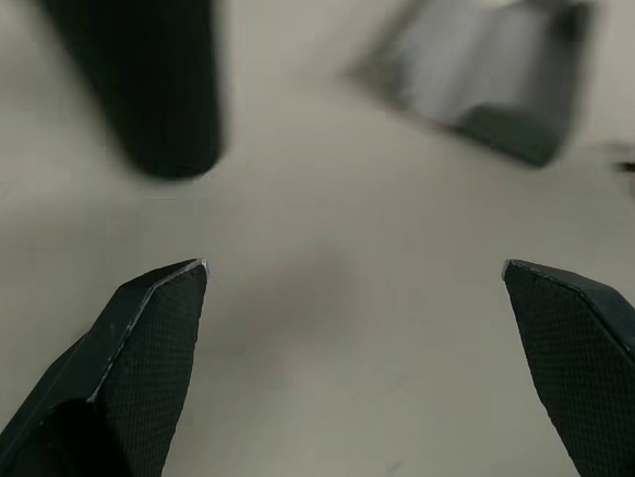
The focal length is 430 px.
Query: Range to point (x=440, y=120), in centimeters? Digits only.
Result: 26.5
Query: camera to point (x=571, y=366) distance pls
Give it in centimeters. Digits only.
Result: 7.5
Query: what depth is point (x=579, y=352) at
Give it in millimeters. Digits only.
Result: 72
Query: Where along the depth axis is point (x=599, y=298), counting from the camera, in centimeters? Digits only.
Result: 7.2
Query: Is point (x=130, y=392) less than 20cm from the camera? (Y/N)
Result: Y
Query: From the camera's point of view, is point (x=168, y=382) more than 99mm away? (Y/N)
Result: N
